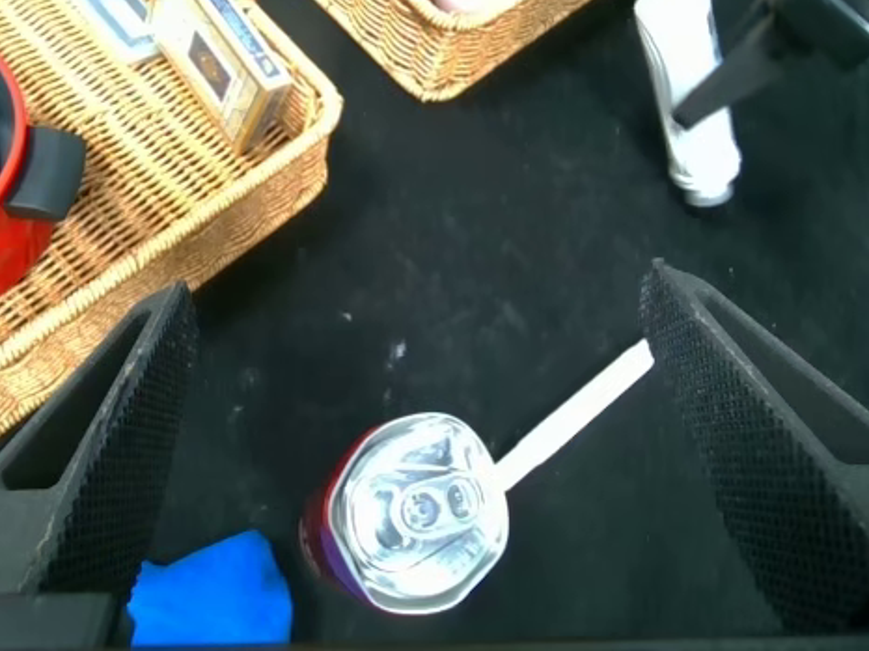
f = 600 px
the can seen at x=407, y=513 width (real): 0.050 m
